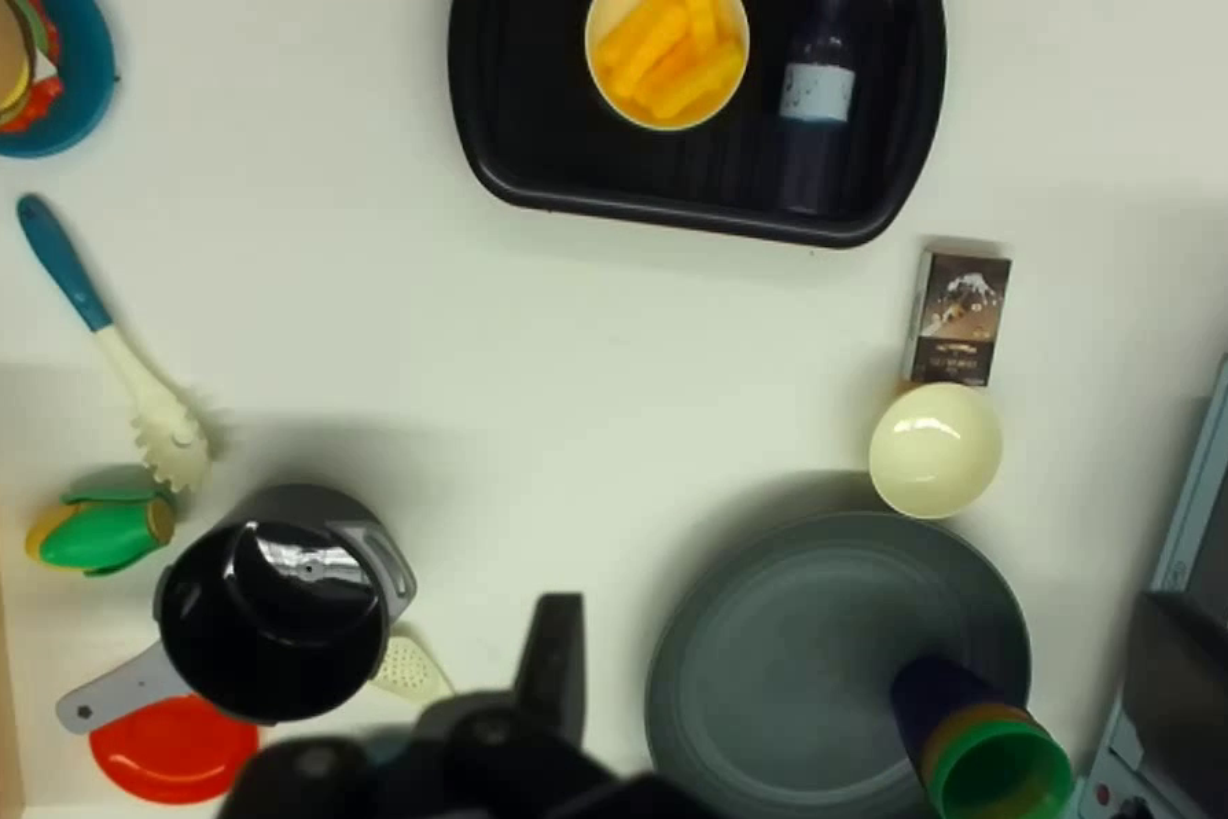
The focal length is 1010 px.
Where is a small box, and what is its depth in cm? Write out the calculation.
Location: (958, 316)
Opposite edges: (945, 382), (968, 241)
Apparent size = sqrt((968 - 945)^2 + (382 - 241)^2) = 143 px
Physical size ≈ 8.3 cm
Distance = focal length * physical size / apparent size = 1010 * 8.3 / 143 = 58.6 cm
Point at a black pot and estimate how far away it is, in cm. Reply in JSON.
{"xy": [276, 620], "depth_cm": 59.9}
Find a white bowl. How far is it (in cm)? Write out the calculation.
Location: (666, 62)
Opposite edges: (587, 65), (745, 65)
Apparent size = 745 - 587 = 158 px
Physical size ≈ 8.0 cm
Distance = focal length * physical size / apparent size = 1010 * 8.0 / 158 = 51.1 cm
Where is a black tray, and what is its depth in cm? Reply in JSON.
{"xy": [692, 215], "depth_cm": 53.8}
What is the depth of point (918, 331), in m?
0.591
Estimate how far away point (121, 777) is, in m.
0.623
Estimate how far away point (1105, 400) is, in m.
0.629
